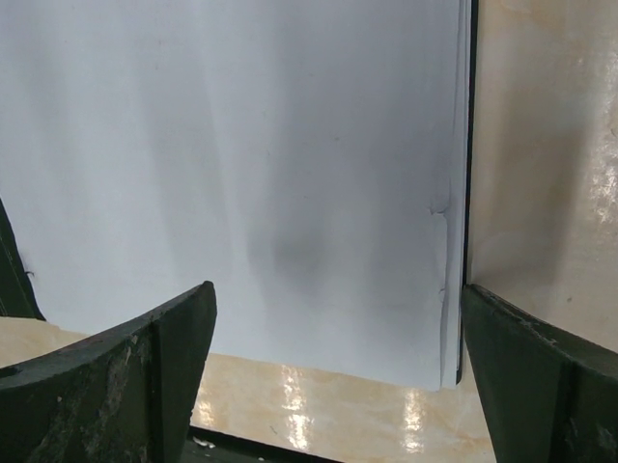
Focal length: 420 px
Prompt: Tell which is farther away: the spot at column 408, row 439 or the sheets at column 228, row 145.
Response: Of the spot at column 408, row 439 and the sheets at column 228, row 145, the one farther from the camera is the spot at column 408, row 439.

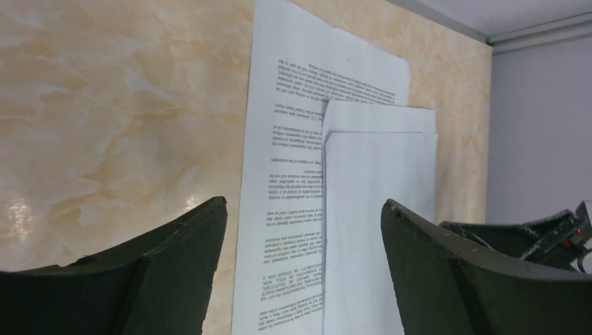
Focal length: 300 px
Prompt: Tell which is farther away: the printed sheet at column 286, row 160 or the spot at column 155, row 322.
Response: Of the printed sheet at column 286, row 160 and the spot at column 155, row 322, the one farther from the camera is the printed sheet at column 286, row 160.

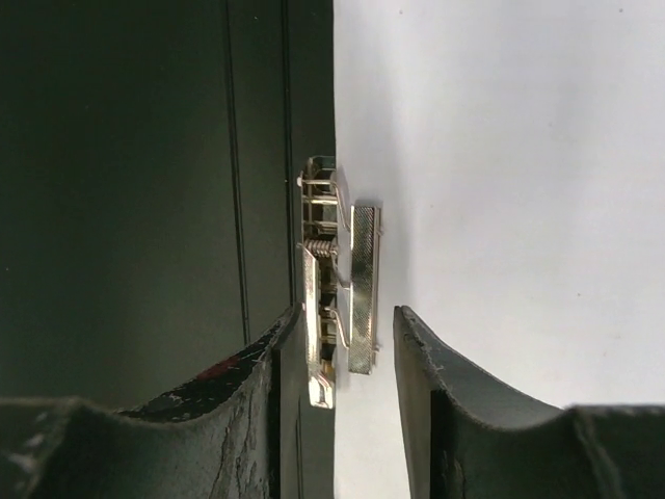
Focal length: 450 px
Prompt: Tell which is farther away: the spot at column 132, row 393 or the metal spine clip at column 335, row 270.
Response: Of the spot at column 132, row 393 and the metal spine clip at column 335, row 270, the one farther from the camera is the spot at column 132, row 393.

